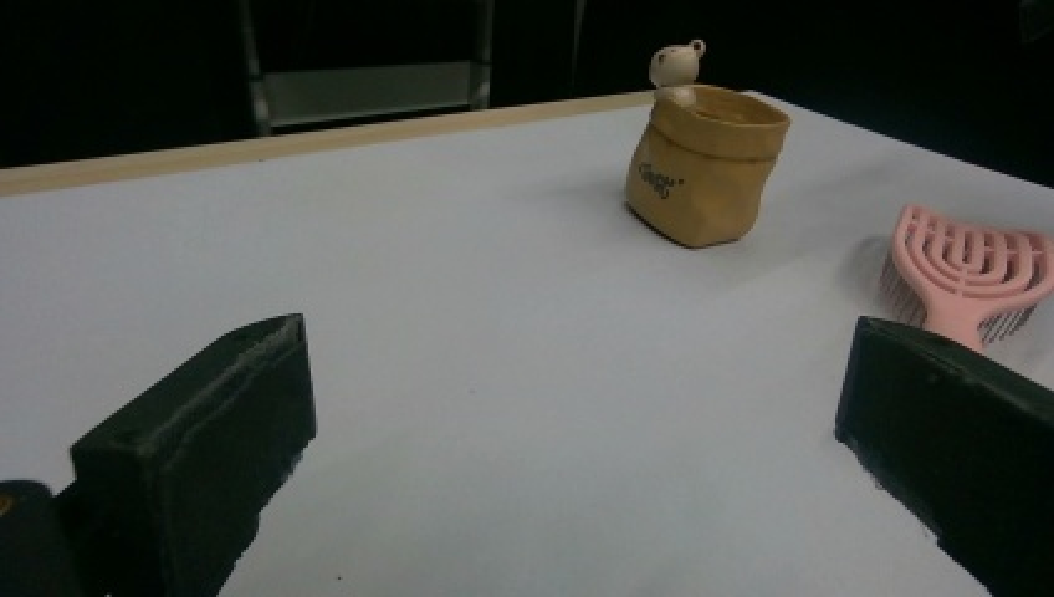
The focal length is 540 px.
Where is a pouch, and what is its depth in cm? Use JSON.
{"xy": [707, 170], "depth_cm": 29.9}
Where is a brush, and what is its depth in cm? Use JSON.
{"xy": [965, 274], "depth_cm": 27.5}
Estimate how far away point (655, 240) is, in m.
0.33
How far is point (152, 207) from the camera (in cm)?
30.2
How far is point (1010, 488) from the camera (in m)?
0.06
